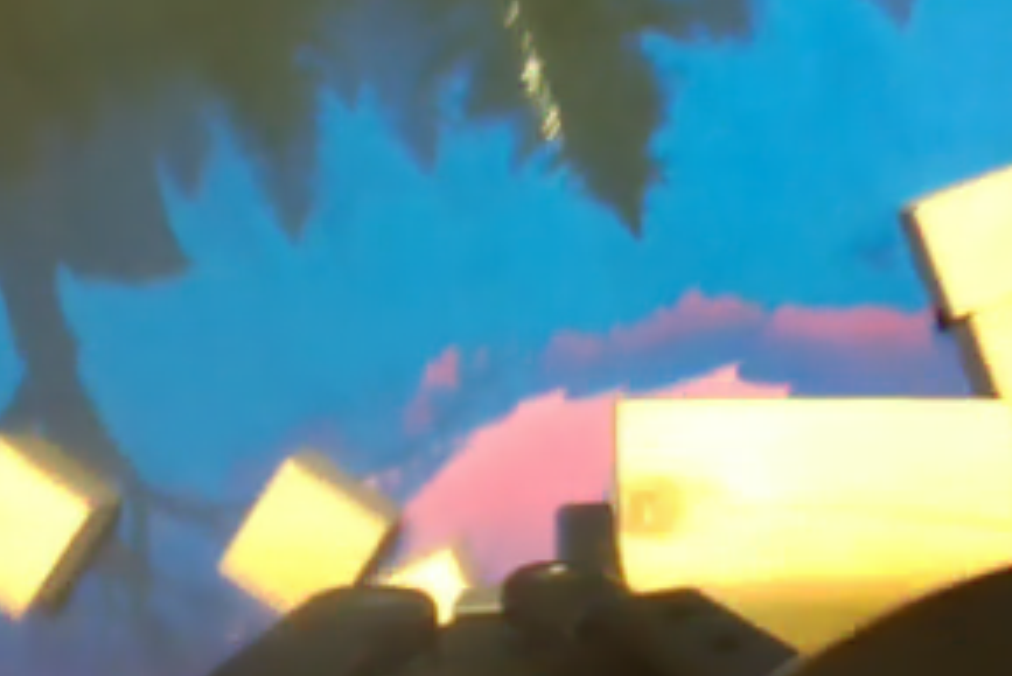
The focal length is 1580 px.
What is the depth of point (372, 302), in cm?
41.8
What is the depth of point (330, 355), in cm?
41.7
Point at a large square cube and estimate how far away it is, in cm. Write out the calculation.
Position in the image: (989, 243)
Endpoints: (966, 184), (1009, 295)
Span in the image = sqrt((1009 - 966)^2 + (295 - 184)^2) = 119 px
True span: about 2.9 cm
Distance from the camera = focal length * true span / span in the image = 1580 * 2.9 / 119 = 38.5 cm
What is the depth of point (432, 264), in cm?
41.9
